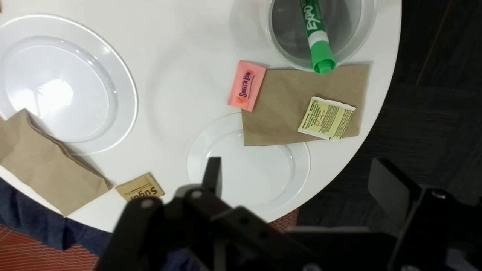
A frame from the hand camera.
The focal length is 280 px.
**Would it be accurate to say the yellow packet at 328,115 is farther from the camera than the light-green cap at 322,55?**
Yes.

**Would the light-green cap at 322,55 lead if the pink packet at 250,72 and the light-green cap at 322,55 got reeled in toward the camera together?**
Yes.

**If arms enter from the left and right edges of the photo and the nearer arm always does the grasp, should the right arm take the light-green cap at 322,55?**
Yes.

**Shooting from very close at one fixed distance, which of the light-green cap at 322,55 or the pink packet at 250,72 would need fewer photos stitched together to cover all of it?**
The light-green cap.

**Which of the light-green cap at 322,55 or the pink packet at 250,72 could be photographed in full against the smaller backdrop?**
The light-green cap.

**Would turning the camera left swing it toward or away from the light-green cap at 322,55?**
Away from.

